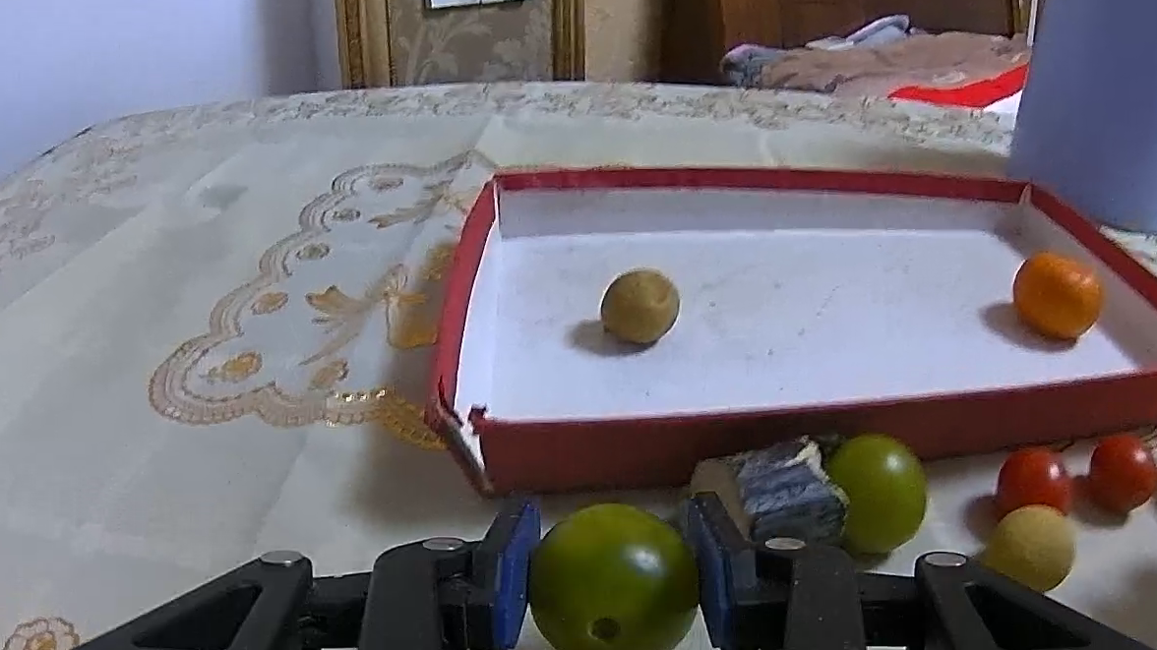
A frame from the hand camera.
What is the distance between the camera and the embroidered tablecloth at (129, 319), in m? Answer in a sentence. Along the camera's viewing axis, the embroidered tablecloth at (129, 319) is 0.302 meters out.
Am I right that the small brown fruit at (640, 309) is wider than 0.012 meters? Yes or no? yes
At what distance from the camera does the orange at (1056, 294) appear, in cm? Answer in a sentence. The camera is separated from the orange at (1056, 294) by 28.8 centimeters.
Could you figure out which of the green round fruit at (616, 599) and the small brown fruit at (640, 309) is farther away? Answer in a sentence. Measured from the camera, the farther of the green round fruit at (616, 599) and the small brown fruit at (640, 309) is the small brown fruit.
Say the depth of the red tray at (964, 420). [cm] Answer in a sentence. The depth of the red tray at (964, 420) is 22.2 centimeters.
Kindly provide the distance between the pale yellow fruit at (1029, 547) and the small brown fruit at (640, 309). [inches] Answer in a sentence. The segment joining the pale yellow fruit at (1029, 547) and the small brown fruit at (640, 309) has a length of 6.5 inches.
